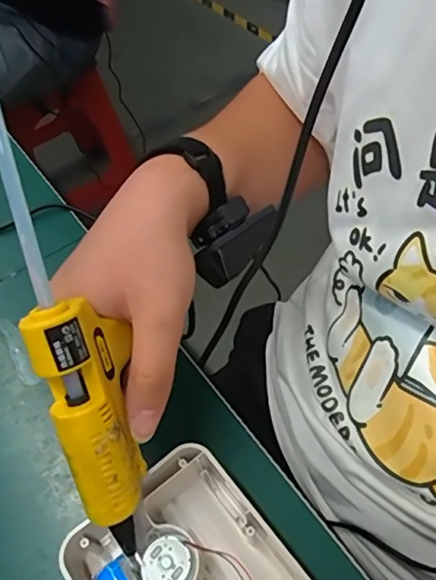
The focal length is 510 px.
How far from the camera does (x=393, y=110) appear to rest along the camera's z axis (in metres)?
0.27

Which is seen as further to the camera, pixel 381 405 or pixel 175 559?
pixel 381 405

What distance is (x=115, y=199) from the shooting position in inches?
12.72

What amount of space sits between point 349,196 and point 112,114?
1.29m

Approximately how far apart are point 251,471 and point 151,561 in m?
0.09

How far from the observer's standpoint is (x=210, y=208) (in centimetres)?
33.7

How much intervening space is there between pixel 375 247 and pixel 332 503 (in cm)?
20.4

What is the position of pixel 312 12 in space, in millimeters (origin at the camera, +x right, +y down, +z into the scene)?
(59, -173, 319)

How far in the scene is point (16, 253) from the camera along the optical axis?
0.46 metres

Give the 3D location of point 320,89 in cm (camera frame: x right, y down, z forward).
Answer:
(4.8, -9.4, 24.1)

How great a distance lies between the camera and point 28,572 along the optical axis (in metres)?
0.31

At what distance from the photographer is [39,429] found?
1.186 ft

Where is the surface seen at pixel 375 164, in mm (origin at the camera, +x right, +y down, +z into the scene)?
(90, -71, 293)

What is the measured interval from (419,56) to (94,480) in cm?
25.9

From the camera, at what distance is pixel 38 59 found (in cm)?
98.3

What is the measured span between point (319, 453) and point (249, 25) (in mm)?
2146

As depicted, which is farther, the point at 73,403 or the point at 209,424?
the point at 209,424

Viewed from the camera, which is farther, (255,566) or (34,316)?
(255,566)

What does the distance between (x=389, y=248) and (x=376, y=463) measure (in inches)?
5.85

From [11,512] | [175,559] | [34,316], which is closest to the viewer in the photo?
[34,316]

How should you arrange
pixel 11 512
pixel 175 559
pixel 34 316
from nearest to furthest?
pixel 34 316 → pixel 175 559 → pixel 11 512

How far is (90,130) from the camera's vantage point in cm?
171.5

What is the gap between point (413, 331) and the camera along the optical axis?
0.35m
